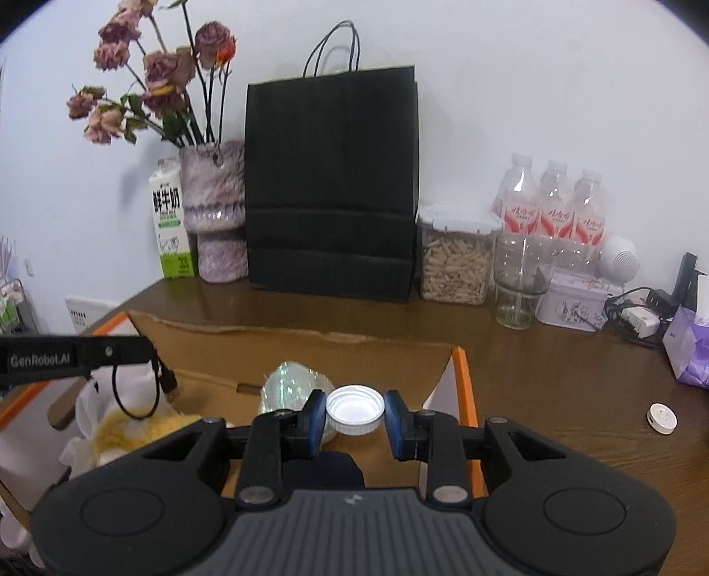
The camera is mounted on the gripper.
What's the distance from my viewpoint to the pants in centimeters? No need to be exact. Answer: not in the image
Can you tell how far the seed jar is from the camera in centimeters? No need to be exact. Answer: about 43 centimeters
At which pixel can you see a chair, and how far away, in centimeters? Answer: no chair visible
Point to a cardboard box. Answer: (213, 376)
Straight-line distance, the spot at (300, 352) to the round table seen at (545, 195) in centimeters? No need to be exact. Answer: not visible
